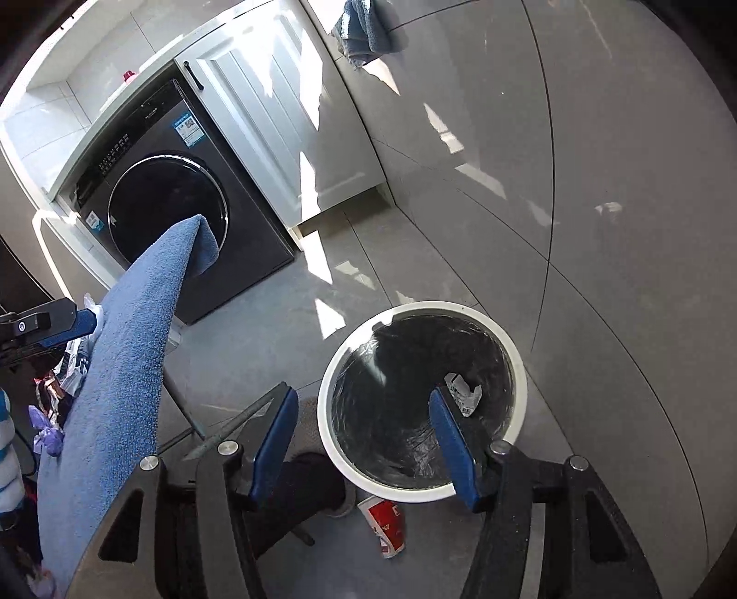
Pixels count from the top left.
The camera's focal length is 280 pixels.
I need to know which of the spot at pixel 497,247 and the spot at pixel 405,298 is farther from the camera. Reply in plain English.
=> Of the pair the spot at pixel 497,247 and the spot at pixel 405,298, the one farther out is the spot at pixel 405,298.
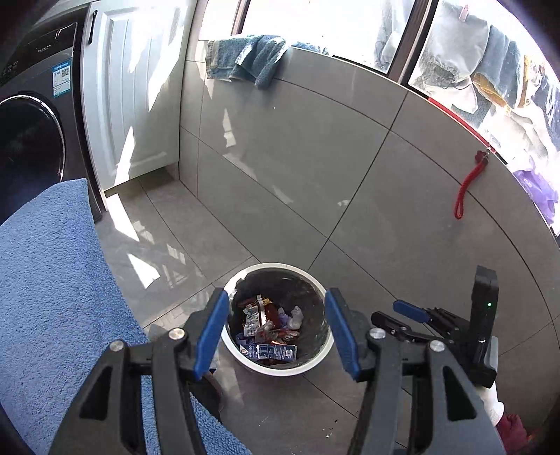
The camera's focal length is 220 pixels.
I need to know which of the spot at pixel 126,160 and the spot at pixel 119,333 is farther from the camera. Reply in plain English.
=> Of the pair the spot at pixel 126,160 and the spot at pixel 119,333, the one farther out is the spot at pixel 126,160.
